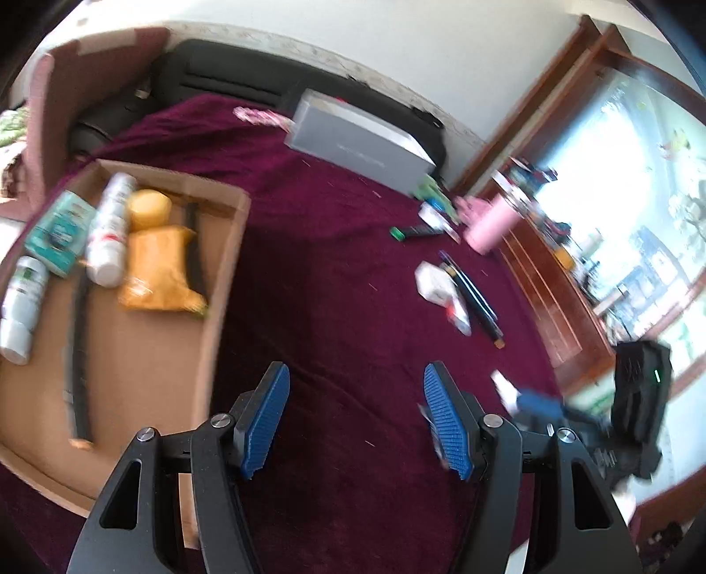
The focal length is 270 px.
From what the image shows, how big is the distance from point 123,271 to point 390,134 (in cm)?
65.2

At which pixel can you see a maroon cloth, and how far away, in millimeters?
(344,265), 317 millimeters

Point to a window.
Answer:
(627, 212)

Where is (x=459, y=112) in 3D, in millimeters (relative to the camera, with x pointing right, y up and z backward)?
(715, 1262, -1419)

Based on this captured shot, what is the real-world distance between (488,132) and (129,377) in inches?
86.09

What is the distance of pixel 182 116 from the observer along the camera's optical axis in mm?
346

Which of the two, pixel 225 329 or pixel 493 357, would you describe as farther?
pixel 493 357

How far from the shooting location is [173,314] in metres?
0.177

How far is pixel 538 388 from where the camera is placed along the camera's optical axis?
0.379 meters

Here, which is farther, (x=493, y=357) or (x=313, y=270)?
(x=493, y=357)

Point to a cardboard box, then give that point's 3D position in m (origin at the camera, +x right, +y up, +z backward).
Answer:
(221, 283), at (-0.102, 0.012, -0.191)

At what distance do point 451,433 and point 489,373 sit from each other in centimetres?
30.5

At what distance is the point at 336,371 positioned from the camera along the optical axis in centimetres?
22.6

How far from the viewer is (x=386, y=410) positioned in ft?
0.740

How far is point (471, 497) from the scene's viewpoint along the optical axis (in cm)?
20.0

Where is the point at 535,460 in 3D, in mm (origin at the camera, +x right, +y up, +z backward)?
(56, -50, -58)

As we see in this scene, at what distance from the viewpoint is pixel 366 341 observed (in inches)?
10.38

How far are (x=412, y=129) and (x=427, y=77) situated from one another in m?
0.423

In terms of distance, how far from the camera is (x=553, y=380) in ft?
1.398

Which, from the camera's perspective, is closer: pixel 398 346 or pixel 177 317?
pixel 177 317
